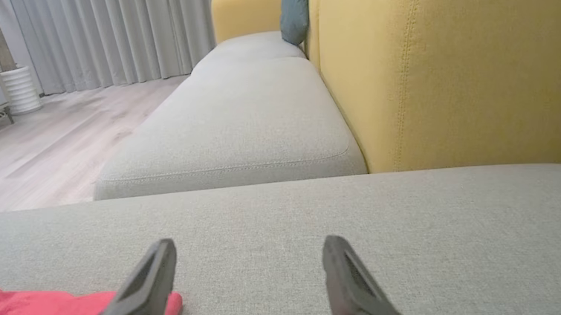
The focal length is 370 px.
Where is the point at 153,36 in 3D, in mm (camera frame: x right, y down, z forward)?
(-1261, -1193, 3747)

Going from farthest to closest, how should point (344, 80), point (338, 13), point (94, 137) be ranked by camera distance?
1. point (94, 137)
2. point (338, 13)
3. point (344, 80)

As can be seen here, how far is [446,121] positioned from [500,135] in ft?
0.295

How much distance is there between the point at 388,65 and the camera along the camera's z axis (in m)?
0.634

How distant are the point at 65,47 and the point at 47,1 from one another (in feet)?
1.415

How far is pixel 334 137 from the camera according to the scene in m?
0.768

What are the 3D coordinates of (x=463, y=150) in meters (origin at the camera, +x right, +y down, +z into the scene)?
(0.292, -0.009, 0.626)

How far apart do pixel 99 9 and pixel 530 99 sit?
12.935 ft

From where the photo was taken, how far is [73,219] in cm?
48.5

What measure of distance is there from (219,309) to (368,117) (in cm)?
53.6

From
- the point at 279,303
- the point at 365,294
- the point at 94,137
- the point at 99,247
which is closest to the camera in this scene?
the point at 365,294

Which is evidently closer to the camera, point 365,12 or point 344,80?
point 365,12

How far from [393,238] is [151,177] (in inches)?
19.74

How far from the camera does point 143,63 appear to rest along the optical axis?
3.838m

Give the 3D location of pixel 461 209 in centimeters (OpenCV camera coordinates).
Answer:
(19.5, 5.7, 41.2)

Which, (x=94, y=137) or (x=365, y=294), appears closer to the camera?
(x=365, y=294)

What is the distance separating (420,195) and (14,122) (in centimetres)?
338.7

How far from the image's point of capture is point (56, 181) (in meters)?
1.619

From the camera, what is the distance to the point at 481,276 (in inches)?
12.23

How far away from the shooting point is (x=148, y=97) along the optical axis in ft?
10.113

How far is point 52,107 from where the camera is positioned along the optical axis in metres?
3.256

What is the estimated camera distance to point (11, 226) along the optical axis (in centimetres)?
48.8
